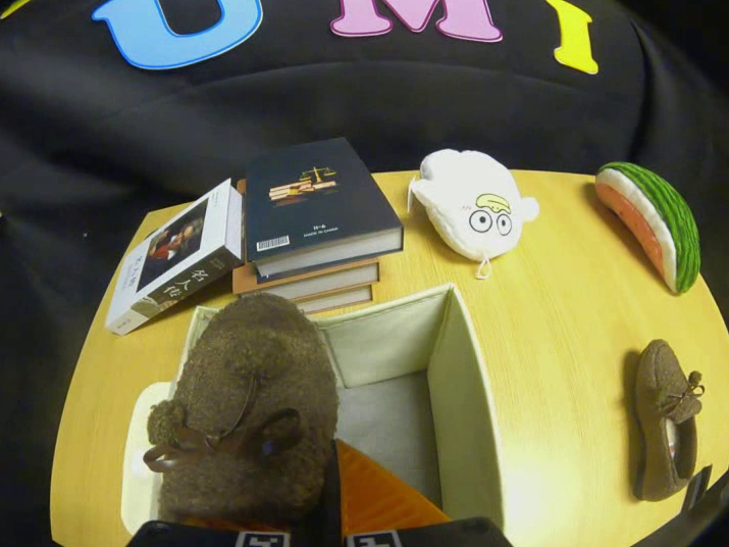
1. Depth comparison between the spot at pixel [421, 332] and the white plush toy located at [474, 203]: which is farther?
The white plush toy located at [474, 203].
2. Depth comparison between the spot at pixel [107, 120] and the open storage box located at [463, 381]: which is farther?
The spot at pixel [107, 120].
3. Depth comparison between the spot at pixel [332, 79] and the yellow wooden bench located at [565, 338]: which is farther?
The spot at pixel [332, 79].
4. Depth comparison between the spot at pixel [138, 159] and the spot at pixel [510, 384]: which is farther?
The spot at pixel [138, 159].
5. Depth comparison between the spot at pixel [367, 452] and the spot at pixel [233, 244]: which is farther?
The spot at pixel [233, 244].
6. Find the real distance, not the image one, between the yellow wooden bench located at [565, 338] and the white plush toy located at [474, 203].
Approximately 0.23 metres.
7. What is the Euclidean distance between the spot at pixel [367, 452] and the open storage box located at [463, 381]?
Approximately 0.15 metres.
